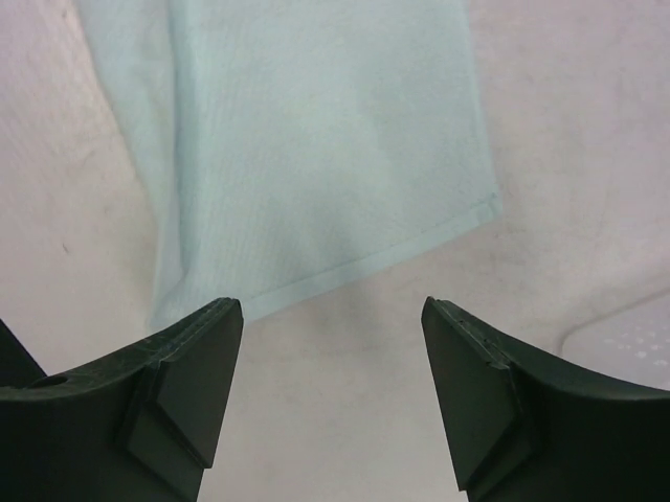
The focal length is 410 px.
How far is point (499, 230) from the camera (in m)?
0.268
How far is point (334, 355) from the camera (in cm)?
27.9
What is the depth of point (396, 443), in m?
0.315
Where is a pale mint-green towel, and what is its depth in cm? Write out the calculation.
Position in the image: (306, 136)
Opposite edges: (135, 165), (479, 105)
Size in the image = sqrt((479 - 135)**2 + (165 - 105)**2) = 349 px
Actual size ~ 19.5 cm
Depth = focal length * actual size / size in the image = 410 * 19.5 / 349 = 22.9 cm
